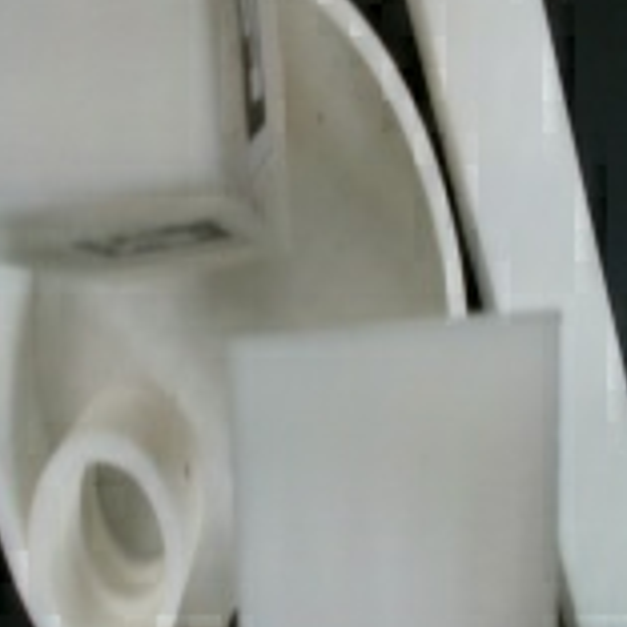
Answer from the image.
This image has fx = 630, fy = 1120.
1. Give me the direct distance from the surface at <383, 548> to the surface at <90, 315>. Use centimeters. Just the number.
10.2
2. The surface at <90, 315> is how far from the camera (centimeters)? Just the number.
15.5
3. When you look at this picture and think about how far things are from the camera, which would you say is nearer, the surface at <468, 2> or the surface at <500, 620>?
surface at <500, 620>
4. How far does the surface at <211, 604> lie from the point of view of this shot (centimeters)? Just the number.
16.1
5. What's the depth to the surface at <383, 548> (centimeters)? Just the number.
7.4
